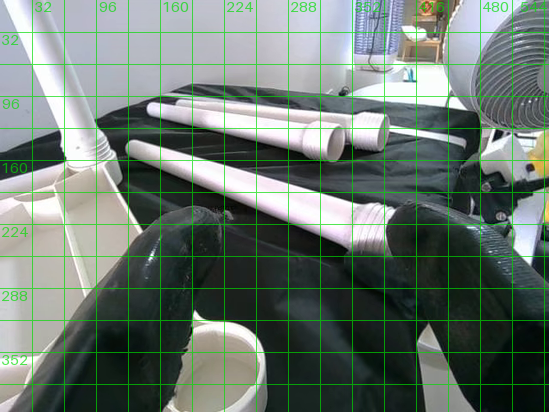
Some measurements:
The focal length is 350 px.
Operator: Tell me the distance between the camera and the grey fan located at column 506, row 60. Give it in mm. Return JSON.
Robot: {"result_mm": 461}
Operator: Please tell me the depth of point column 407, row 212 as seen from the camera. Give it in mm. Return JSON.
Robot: {"result_mm": 91}
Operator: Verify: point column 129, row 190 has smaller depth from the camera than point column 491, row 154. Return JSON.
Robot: {"result": false}
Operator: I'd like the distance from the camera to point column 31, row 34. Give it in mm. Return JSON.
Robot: {"result_mm": 308}
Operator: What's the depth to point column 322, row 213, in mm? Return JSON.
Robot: {"result_mm": 278}
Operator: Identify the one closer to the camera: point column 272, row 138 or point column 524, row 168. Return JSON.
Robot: {"result": "point column 524, row 168"}
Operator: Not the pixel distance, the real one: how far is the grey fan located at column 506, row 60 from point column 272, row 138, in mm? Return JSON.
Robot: {"result_mm": 334}
